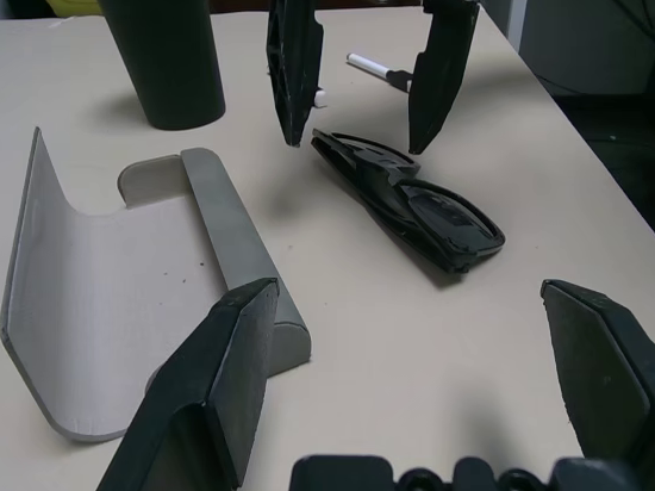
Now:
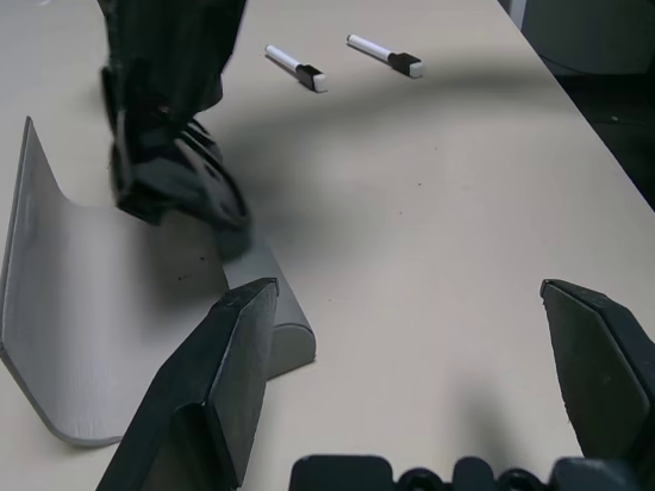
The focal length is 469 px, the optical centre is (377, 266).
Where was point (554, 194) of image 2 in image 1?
[547, 203]
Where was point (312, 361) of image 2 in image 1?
[308, 361]
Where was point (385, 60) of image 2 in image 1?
[383, 77]
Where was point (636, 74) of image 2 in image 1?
[633, 95]
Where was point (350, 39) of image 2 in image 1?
[350, 58]
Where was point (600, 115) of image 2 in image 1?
[598, 134]
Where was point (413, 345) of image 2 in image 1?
[408, 345]
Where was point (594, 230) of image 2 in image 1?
[586, 237]
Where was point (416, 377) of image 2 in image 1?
[410, 376]
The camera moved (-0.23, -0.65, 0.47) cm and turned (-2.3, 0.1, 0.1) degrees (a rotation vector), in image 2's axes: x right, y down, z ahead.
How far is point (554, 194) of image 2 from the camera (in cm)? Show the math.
In image 1: (547, 203)
Lens distortion: small
With the camera's turn undone = (547, 203) rotated by (2.3, -0.1, -0.1) degrees = (547, 183)
Disparity in y = 183 - 194 = -11 px
Pixels from centre = 183 - 266 = -83 px
Depth = (focal length * move down - pixels from centre * move ahead) / disparity = (469 * (-0.65) - (-83) * 0.47) / (-11) = (-304.85 - (-39.01)) / (-11) = -265.84 / (-11) = 24.2 cm
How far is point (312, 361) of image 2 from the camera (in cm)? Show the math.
In image 1: (308, 361)
Lens distortion: small
With the camera's turn undone = (308, 361) rotated by (2.3, -0.1, -0.1) degrees = (308, 342)
Disparity in y = 342 - 361 = -19 px
Pixels from centre = 342 - 266 = 76 px
Depth = (focal length * move down - pixels from centre * move ahead) / disparity = (469 * (-0.65) - 76 * 0.47) / (-19) = (-304.85 - 35.72) / (-19) = -340.57 / (-19) = 17.9 cm
